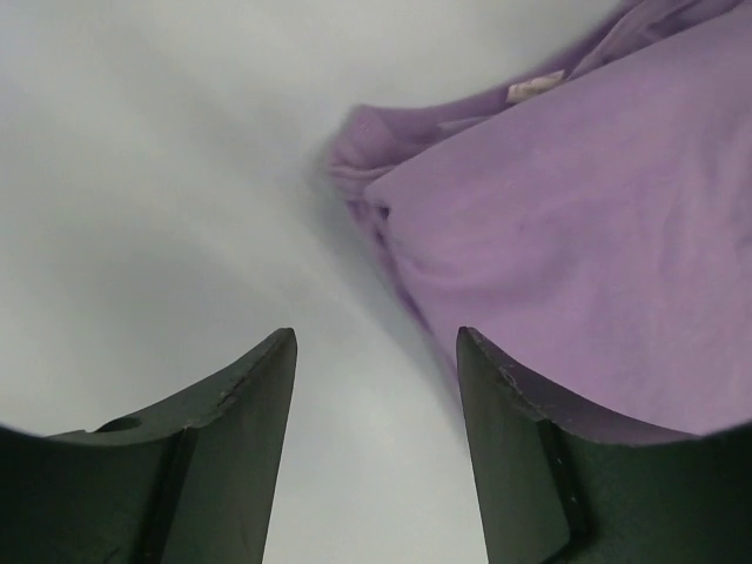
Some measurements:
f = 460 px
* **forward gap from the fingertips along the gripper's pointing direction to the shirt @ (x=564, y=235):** 7.9 cm
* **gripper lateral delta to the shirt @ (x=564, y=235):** 9.2 cm to the right
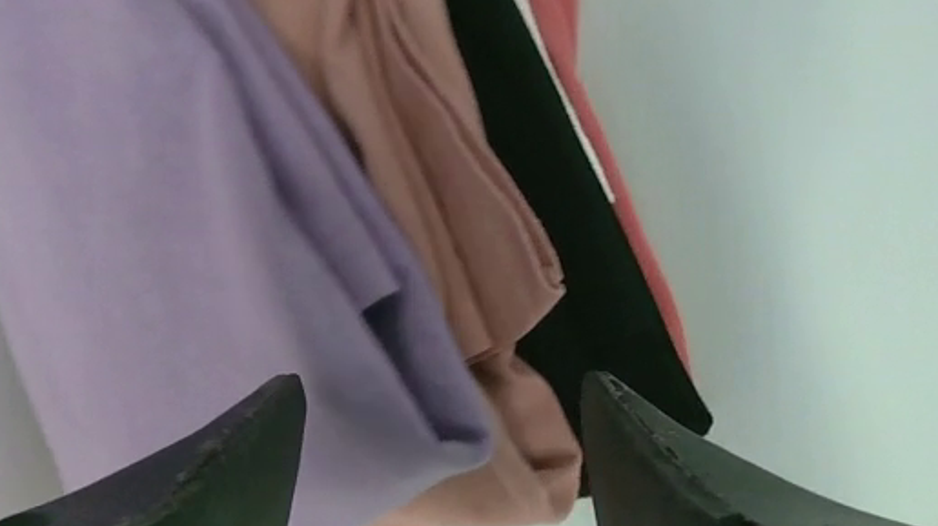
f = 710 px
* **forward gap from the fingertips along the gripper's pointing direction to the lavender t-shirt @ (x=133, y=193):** 6.5 cm
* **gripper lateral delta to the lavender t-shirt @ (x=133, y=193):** 8.4 cm to the left
